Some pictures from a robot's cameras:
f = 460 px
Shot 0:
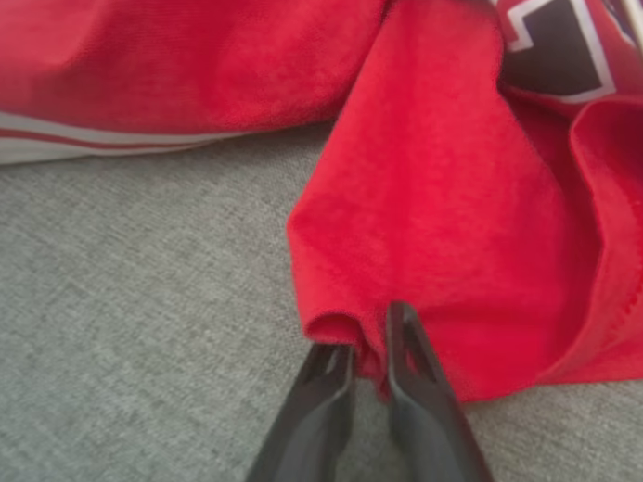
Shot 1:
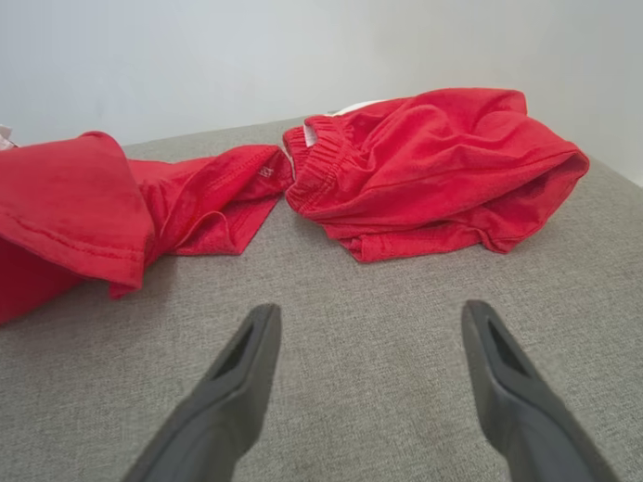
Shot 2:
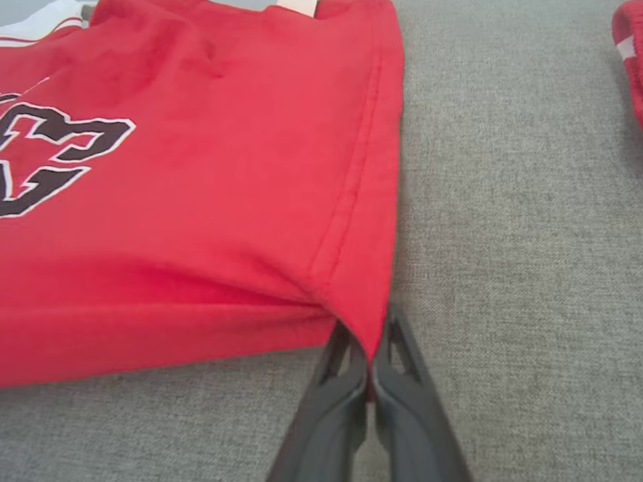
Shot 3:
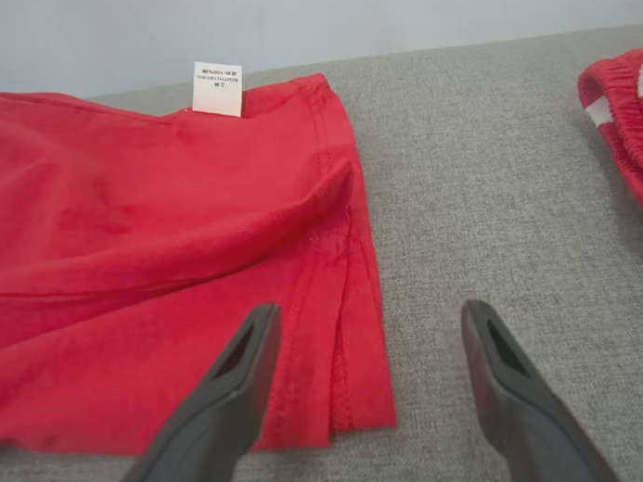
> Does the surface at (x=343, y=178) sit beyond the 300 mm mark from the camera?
no
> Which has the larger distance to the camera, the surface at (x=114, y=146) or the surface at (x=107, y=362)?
the surface at (x=114, y=146)
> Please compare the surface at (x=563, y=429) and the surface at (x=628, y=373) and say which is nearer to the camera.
the surface at (x=563, y=429)
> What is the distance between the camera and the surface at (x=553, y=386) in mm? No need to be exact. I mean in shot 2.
120 mm
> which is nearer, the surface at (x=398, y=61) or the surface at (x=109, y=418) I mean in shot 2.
the surface at (x=109, y=418)
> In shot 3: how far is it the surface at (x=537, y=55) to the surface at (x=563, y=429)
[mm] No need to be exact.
285 mm
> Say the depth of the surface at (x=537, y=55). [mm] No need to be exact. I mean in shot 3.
289 mm
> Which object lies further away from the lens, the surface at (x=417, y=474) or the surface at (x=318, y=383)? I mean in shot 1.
the surface at (x=318, y=383)
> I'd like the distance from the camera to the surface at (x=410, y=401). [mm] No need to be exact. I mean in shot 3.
122 mm
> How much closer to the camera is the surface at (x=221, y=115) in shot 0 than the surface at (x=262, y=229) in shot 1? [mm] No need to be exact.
171 mm
